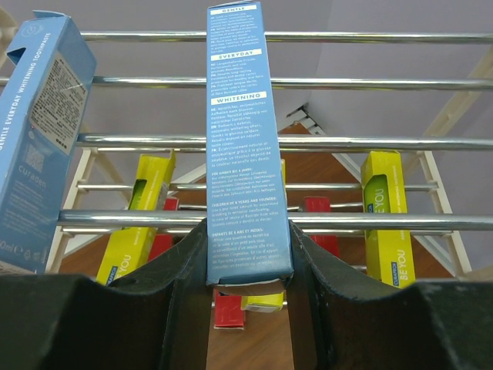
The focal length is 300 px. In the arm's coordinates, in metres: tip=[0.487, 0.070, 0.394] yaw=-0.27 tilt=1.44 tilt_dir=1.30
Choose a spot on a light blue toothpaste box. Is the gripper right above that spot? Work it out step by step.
Light blue toothpaste box: at (249, 257)
Going straight down, the gripper lands at: (249, 226)
Error right in the image ≈ 0.000 m
Error up in the image ≈ -0.024 m
Image right, in the arm's axes = (cos(yaw), sin(yaw)) = (cos(-0.27), sin(-0.27)) = (0.964, -0.267)
Image up, in the arm's axes = (-sin(yaw), cos(yaw)) = (0.267, 0.964)
Move = error right × image right + error up × image up = 0.000 × (0.964, -0.267) + (-0.024) × (0.267, 0.964) = (-0.006, -0.023) m
Target = tip + move = (0.487, 0.070) + (-0.006, -0.023) = (0.481, 0.047) m
Distance to move = √((-0.006)² + (-0.023)²) = 0.024 m
Lined up (within 0.02 m)? 0.024 ≥ 0.02, so no
